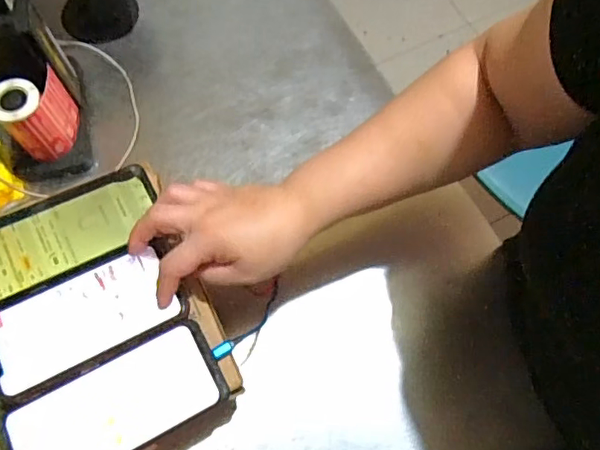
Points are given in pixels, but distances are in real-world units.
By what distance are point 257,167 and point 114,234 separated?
18.9 cm

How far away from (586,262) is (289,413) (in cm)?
31.9

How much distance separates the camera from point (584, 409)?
491mm

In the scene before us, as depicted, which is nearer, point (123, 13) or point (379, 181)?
point (379, 181)

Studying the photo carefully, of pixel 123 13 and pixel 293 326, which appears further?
pixel 123 13

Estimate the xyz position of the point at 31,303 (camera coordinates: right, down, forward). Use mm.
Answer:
(-221, 65, 455)

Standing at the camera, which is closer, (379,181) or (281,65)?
(379,181)

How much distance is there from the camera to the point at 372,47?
161.6 cm

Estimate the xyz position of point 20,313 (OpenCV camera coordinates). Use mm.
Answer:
(-229, 72, 453)

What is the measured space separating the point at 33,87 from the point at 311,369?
1.275 feet

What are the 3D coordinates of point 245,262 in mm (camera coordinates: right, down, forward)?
(-42, 29, 422)

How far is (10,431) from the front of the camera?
42.1cm

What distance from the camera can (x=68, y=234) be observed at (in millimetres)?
480

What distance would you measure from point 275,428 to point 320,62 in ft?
1.395

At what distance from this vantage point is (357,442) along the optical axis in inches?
20.27

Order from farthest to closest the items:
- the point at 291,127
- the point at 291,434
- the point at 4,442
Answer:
the point at 291,127, the point at 291,434, the point at 4,442

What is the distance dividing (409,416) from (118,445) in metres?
0.268

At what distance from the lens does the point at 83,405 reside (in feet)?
1.422

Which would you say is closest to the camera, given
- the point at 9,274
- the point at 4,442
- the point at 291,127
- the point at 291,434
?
the point at 4,442

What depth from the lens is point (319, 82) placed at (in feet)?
2.155

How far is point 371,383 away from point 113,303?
0.846 feet

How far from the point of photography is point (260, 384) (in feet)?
1.760

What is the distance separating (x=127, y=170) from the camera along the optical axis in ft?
1.664
